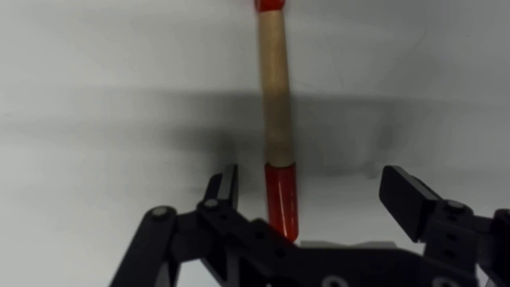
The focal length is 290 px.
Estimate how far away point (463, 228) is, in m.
0.10
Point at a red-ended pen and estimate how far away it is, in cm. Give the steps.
Pixel: (280, 166)
Edges: (264, 121), (290, 119)
Apparent span = √((290 − 264)² + (121 − 119)²) = 26 px
Actual span ≈ 1.4 cm
Depth = focal length × actual span / apparent span = 290 × 1.4 / 26 = 15.6 cm
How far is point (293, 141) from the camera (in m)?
0.16
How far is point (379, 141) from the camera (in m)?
0.17
